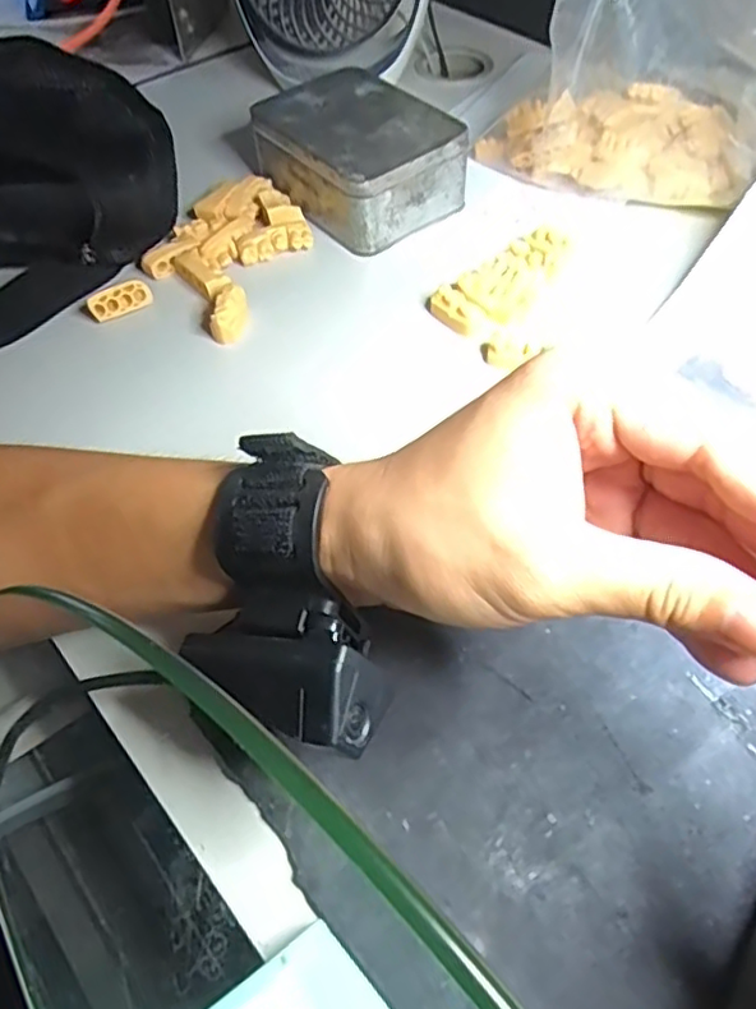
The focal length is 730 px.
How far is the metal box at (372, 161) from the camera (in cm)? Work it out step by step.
Edge pixels: (255, 150), (468, 150)
Actual span ≈ 13.9 cm
Span in pixels = 468 - 255 = 213 px
Depth = focal length · actual span / span in pixels = 730 · 13.9 / 213 = 47.6 cm
